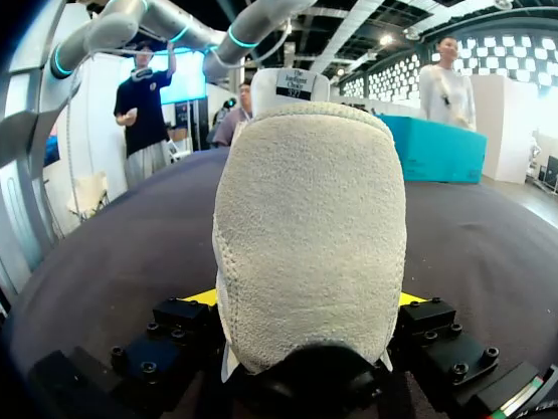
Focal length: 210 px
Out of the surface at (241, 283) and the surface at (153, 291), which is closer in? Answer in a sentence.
The nearer one is the surface at (241, 283).

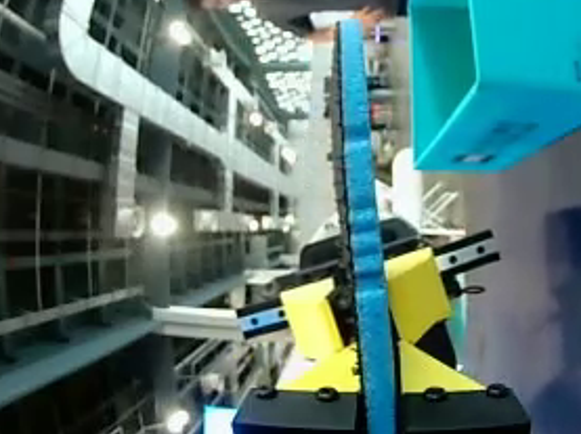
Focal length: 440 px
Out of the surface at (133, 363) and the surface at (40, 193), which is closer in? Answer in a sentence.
The nearer one is the surface at (40, 193).

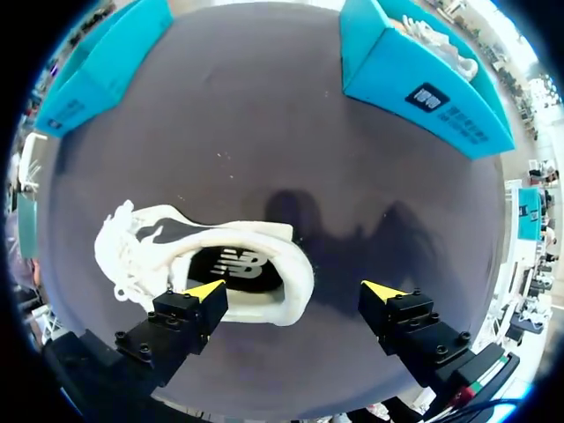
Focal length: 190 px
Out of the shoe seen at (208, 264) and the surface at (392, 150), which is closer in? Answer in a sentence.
The nearer one is the shoe seen at (208, 264).

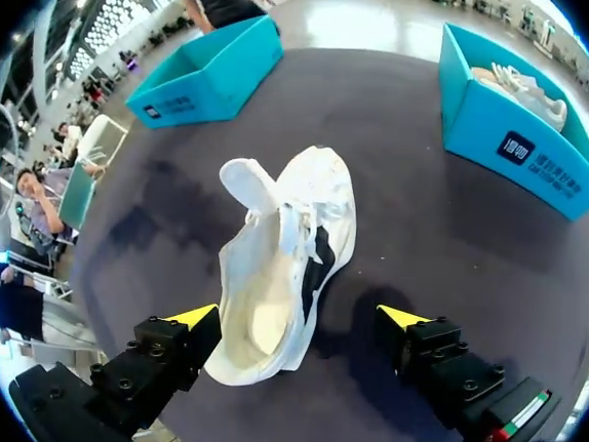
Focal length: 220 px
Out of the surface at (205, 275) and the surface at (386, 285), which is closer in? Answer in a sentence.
The nearer one is the surface at (386, 285).

